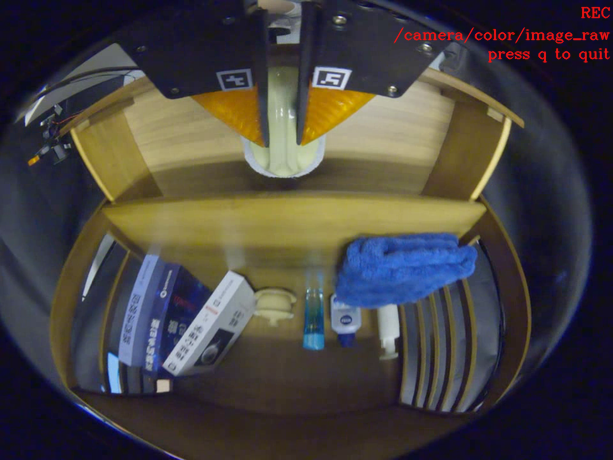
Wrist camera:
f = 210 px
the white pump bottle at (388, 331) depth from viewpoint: 36.8 centimeters
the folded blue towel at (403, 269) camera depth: 21.5 centimeters
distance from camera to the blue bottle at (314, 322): 38.3 centimeters
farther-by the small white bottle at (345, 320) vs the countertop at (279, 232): 16.3 centimeters
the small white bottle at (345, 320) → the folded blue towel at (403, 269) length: 25.3 centimeters
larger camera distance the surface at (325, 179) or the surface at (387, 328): the surface at (387, 328)
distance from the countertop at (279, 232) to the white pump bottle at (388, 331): 34.4 centimeters
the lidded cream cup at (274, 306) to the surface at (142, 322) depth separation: 14.8 centimeters
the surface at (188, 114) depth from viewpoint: 20.7 centimeters
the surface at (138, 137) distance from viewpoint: 22.0 centimeters
